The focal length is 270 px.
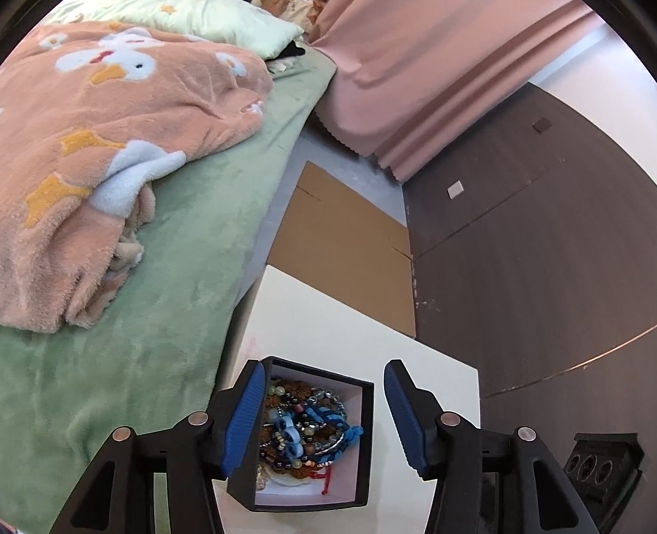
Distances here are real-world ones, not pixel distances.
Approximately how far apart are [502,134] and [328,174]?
0.937 m

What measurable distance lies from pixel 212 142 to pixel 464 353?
0.923m

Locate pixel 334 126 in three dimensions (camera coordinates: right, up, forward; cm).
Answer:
(3.6, 73.7, 130.6)

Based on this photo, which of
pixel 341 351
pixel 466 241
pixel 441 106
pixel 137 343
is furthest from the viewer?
pixel 441 106

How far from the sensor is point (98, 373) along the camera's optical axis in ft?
0.463

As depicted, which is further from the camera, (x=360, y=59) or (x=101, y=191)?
(x=360, y=59)

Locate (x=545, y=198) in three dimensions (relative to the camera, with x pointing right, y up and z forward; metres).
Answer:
(0.807, 0.280, 0.763)

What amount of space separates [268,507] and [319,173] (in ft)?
4.139

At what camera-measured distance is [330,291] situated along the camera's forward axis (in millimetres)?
921

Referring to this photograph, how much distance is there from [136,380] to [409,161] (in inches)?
64.76

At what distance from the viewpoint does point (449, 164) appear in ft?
4.520

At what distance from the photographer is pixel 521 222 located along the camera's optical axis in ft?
2.742

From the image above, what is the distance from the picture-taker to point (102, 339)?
0.513ft

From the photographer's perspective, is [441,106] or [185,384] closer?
[185,384]

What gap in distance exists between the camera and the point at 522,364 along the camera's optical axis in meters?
0.622

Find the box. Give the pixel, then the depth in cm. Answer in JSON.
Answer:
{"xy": [363, 448], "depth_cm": 19.1}

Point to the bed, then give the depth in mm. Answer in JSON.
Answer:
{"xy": [152, 270], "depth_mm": 210}

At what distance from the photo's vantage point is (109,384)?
0.143 m

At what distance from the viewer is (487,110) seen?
1132 millimetres
